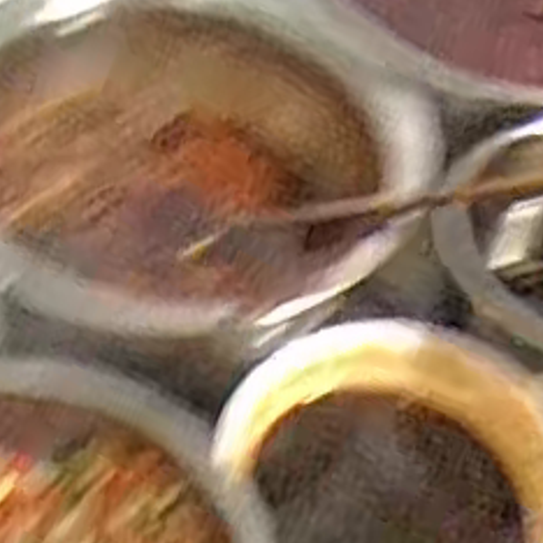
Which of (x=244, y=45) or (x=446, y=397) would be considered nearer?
(x=446, y=397)

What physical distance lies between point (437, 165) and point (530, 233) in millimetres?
97

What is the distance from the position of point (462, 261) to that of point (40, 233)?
256 millimetres

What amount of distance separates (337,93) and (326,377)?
168mm

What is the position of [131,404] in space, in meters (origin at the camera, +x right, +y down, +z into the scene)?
(-0.069, 0.065, 0.634)

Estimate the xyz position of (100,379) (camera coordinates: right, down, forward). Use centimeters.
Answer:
(-8.4, 5.3, 63.3)

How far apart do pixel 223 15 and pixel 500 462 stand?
11.85 inches

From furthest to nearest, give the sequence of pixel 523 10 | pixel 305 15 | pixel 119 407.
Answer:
1. pixel 523 10
2. pixel 305 15
3. pixel 119 407

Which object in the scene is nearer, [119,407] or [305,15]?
[119,407]

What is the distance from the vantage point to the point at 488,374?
674mm

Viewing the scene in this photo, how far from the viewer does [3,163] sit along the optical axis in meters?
0.770

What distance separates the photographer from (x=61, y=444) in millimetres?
641

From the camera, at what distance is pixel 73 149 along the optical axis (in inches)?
30.02

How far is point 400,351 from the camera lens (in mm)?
681

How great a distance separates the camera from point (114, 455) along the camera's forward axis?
2.114ft

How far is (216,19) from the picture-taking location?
2.510 ft

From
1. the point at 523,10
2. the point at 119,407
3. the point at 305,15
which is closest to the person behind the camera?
the point at 119,407

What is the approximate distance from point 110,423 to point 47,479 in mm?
52

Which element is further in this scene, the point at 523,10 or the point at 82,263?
the point at 523,10

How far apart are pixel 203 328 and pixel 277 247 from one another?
151mm

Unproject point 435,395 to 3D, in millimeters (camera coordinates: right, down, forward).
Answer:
(86, 66, 690)

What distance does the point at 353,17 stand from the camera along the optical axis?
29.27 inches

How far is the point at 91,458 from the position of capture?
64.9cm
